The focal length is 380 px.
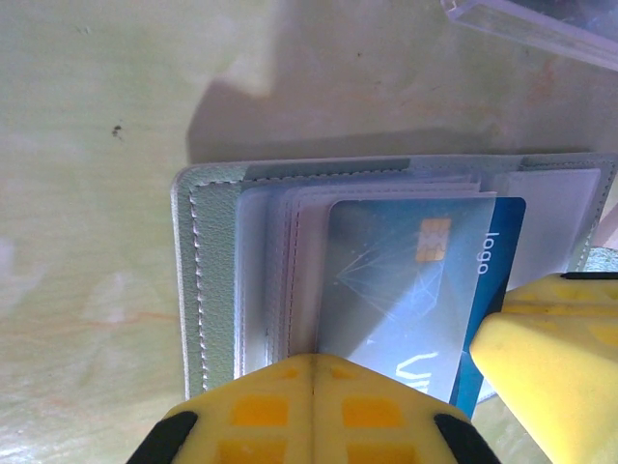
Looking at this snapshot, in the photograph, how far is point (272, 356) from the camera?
88 mm

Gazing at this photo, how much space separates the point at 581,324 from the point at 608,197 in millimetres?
89

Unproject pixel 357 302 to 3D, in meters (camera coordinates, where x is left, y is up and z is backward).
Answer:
(-0.011, -0.016, -0.088)

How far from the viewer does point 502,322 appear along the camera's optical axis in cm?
9.9

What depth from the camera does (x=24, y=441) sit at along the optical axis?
7.8 centimetres

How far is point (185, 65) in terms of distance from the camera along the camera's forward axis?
67mm

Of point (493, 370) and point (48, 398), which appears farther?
point (493, 370)

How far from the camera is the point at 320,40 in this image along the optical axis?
0.251ft

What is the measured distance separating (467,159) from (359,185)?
0.153ft

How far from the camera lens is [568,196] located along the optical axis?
13.3cm

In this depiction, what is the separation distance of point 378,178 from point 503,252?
3.8 centimetres

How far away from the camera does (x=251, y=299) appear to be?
8.4 cm

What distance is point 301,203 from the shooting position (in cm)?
7.4

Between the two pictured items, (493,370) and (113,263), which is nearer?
(113,263)

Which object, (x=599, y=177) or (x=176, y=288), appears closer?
(x=176, y=288)

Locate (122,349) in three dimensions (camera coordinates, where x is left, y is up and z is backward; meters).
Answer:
(0.040, -0.025, -0.081)
